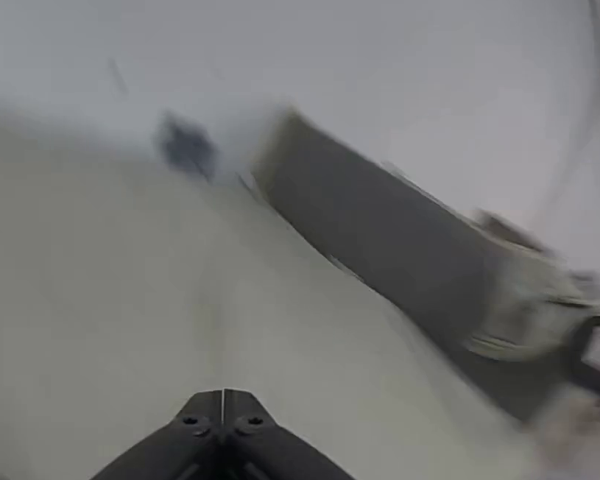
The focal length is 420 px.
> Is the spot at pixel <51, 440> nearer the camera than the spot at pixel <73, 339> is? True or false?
True
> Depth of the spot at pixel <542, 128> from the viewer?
Estimated at 3306 millimeters.
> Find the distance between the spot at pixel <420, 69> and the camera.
Somewhere near 1856 millimeters.
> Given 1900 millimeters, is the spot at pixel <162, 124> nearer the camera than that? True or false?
True
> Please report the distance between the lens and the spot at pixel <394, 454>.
576 millimeters, roughly.
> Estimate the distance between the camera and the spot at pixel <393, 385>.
About 748 millimeters.
